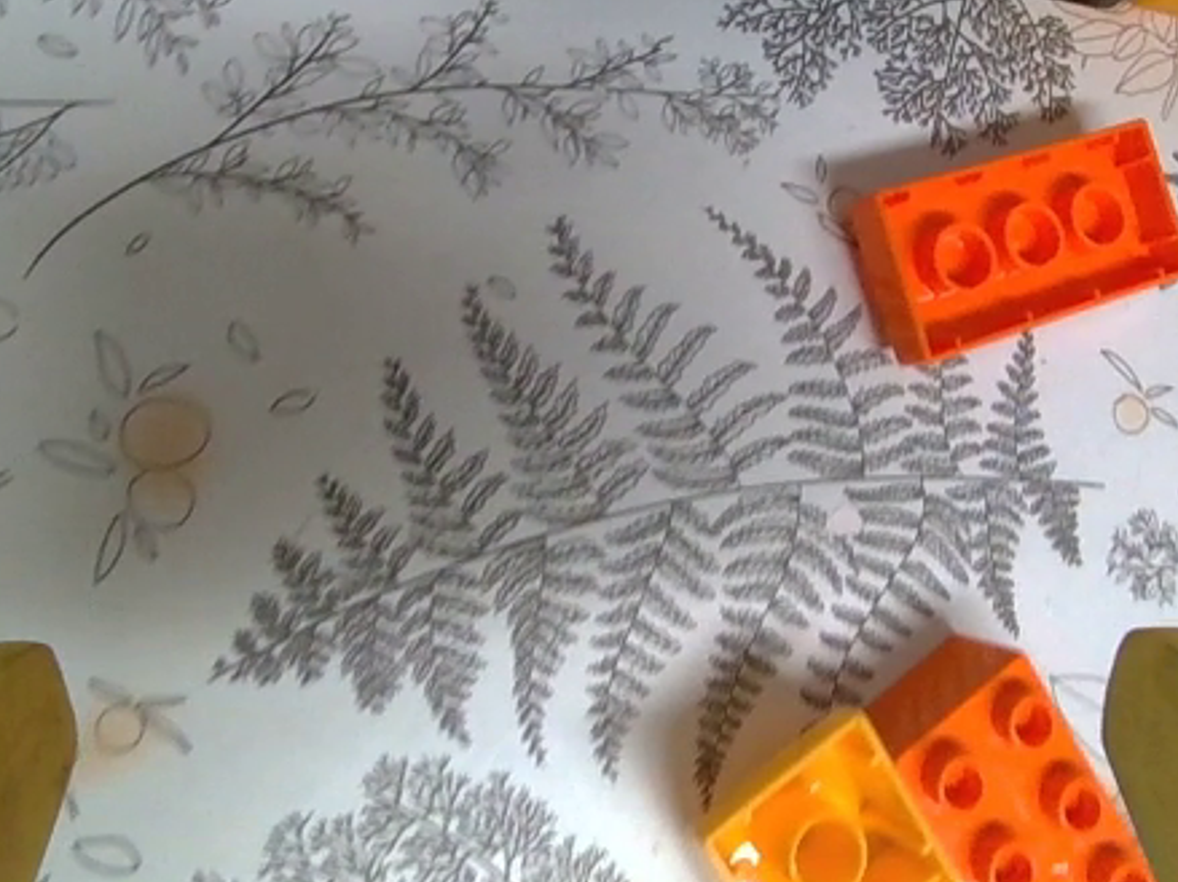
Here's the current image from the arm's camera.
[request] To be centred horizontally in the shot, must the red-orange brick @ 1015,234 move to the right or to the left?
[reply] left
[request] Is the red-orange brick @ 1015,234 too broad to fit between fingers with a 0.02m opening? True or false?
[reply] true
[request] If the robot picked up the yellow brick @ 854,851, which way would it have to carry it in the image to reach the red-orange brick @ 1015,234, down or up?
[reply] up
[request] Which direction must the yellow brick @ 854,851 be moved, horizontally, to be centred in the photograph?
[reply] left
